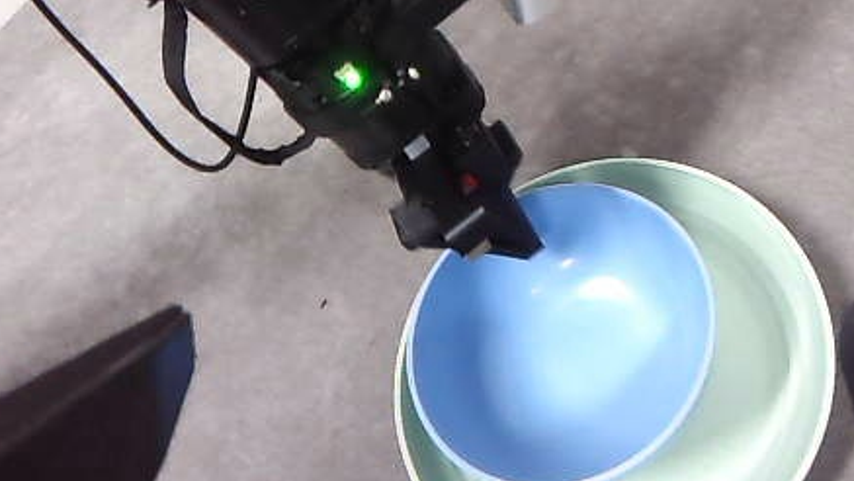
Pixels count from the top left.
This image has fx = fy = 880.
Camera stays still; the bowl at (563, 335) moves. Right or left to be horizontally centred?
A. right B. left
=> B
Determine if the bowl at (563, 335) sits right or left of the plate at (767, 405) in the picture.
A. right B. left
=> B
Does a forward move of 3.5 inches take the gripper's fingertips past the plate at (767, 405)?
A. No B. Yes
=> A
